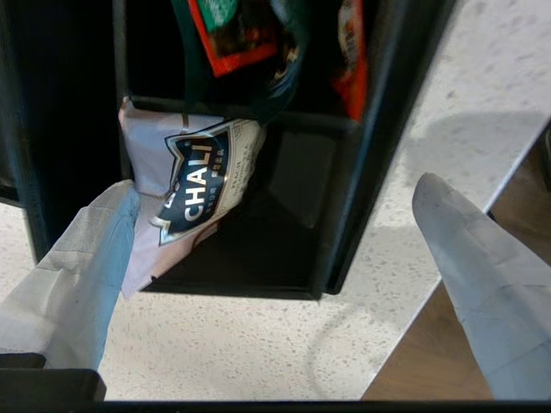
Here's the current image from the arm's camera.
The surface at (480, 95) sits 0.180 m from the camera.
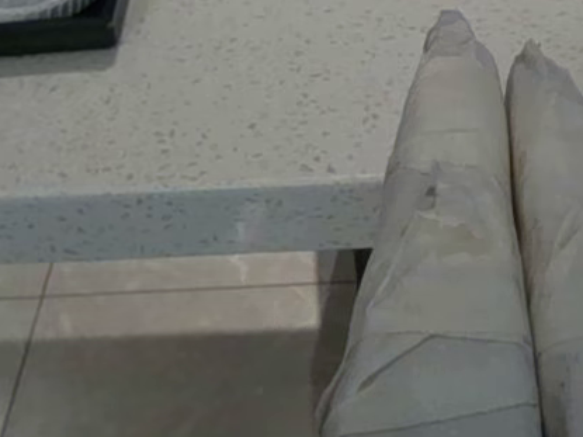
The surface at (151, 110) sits 0.371 m from the camera.
